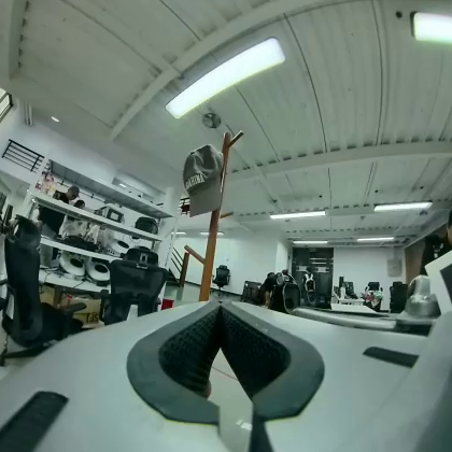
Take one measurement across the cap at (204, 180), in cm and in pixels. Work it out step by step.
Real size ≈ 11.2 cm
Endpoints: (183, 180), (220, 180)
Size in the image = 220 - 183 = 37 px
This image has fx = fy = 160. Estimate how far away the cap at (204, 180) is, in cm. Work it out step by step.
Depth = focal length × real size / size in the image = 160 × 11.2 / 37 = 48.4 cm
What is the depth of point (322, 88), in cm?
107.8
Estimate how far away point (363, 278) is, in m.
4.332
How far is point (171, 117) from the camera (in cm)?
176.9
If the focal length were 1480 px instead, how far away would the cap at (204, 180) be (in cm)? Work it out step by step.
Depth = focal length × real size / size in the image = 1480 × 11.2 / 37 = 448.0 cm
